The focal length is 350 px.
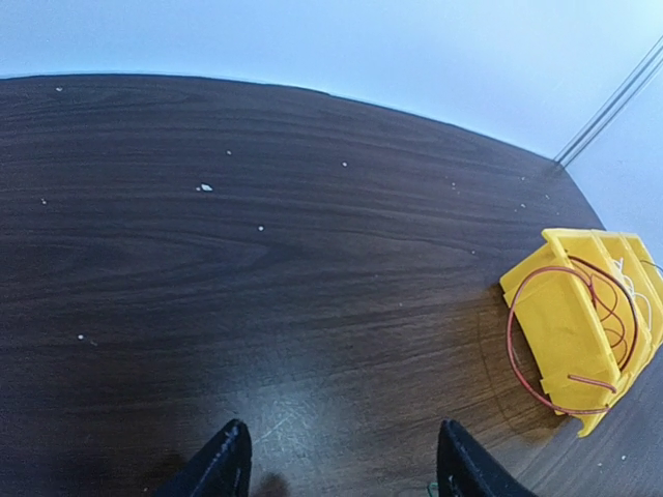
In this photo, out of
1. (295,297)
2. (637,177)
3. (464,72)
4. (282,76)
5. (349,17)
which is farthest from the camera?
(637,177)

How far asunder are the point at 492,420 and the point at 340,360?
132 millimetres

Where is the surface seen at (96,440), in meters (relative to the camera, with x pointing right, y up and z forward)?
(-0.125, -0.093, 0.132)

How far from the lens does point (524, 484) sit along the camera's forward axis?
8.11 inches

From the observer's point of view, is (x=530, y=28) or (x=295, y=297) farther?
(x=530, y=28)

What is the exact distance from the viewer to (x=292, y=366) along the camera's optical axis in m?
0.201

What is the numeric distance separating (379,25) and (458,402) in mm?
416

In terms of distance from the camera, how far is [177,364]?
0.173m

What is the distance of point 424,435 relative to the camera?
0.672ft

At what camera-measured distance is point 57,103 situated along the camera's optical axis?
0.768 feet

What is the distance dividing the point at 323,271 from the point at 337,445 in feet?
0.393

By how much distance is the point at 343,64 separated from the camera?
1.313ft

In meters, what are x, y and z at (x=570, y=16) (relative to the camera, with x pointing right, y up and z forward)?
(0.364, 0.385, 0.375)

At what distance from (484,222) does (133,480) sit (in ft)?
1.295

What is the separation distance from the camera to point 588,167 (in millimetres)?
654

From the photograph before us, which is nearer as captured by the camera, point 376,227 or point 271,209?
point 271,209

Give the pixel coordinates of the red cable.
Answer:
[510,343]

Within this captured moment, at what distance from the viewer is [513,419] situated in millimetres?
237
